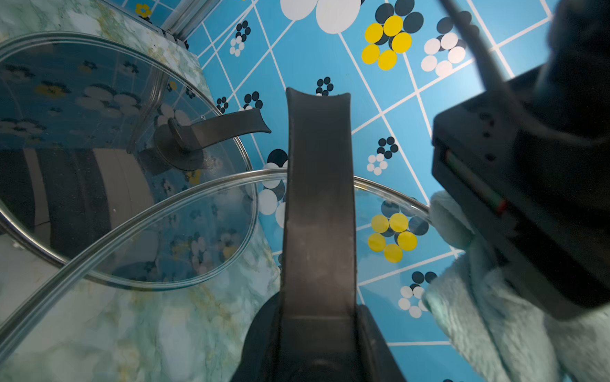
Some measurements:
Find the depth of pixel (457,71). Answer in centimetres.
38.1
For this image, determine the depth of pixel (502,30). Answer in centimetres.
35.8
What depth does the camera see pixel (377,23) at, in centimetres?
42.2
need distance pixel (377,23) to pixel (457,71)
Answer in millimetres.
164
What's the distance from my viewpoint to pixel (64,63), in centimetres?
25.0
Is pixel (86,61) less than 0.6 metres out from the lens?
Yes.
